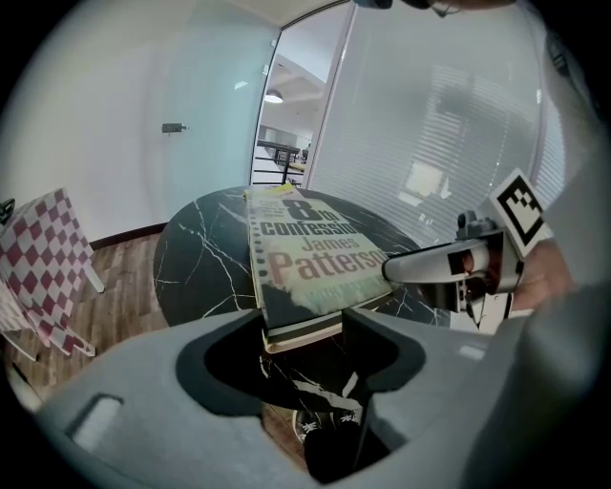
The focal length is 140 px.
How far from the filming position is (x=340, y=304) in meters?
0.111

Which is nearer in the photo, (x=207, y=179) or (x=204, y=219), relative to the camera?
(x=204, y=219)

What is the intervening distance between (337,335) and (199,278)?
0.659 feet

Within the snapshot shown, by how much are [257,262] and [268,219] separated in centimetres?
9.3

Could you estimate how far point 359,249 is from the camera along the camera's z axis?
152 millimetres

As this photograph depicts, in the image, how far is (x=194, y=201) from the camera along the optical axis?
354mm

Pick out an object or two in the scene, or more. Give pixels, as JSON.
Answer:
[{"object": "checkered chair", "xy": [42, 258]}]

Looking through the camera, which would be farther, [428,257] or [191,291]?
[191,291]

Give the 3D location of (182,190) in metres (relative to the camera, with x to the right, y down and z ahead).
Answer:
(-1.214, -0.518, 1.117)

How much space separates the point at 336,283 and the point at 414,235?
2.024 ft

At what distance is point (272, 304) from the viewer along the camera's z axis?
9.3cm

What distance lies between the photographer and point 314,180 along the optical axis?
880 millimetres

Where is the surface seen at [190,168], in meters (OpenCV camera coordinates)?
(-1.112, -0.717, 1.073)

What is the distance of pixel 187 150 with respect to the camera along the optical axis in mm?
967

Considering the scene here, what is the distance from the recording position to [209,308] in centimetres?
14.6

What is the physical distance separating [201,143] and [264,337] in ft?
5.536

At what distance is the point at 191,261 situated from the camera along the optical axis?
192 mm

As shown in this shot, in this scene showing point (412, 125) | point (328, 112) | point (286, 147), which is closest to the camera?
point (412, 125)
